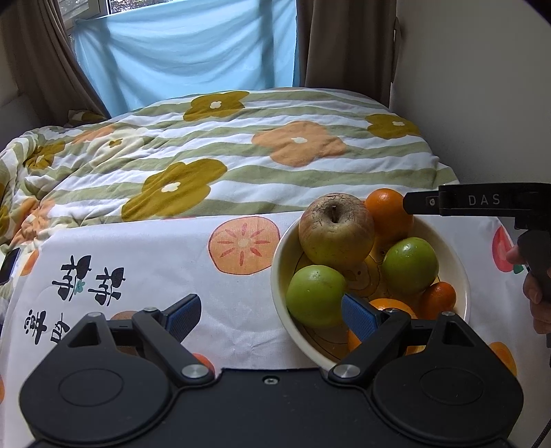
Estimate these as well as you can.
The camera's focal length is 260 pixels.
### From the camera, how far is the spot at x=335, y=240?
Looks like 21.1cm.

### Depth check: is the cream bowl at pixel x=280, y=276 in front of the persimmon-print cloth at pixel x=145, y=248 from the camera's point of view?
yes

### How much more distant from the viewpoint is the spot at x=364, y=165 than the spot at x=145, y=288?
Depth difference is 43.1cm.

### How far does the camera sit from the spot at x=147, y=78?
115.6cm or so.

